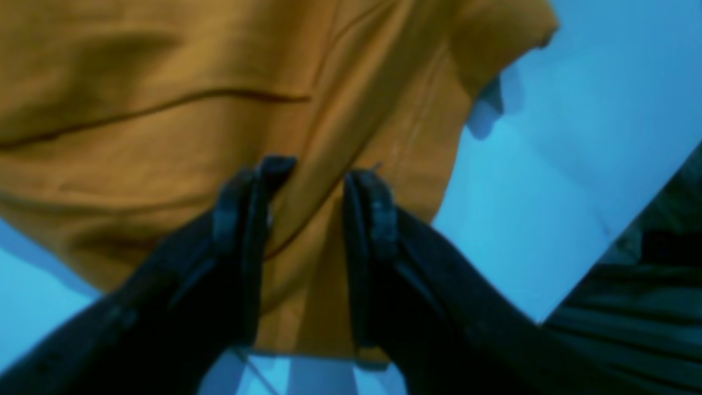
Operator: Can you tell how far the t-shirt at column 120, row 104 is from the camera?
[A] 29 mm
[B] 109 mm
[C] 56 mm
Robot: B
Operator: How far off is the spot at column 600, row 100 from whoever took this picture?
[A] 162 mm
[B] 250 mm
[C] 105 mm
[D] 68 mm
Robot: A
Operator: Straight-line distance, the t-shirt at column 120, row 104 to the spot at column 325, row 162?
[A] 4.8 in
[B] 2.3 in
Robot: B
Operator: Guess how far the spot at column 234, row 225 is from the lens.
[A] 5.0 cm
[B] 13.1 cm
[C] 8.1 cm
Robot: C
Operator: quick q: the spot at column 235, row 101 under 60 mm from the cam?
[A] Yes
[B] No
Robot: B
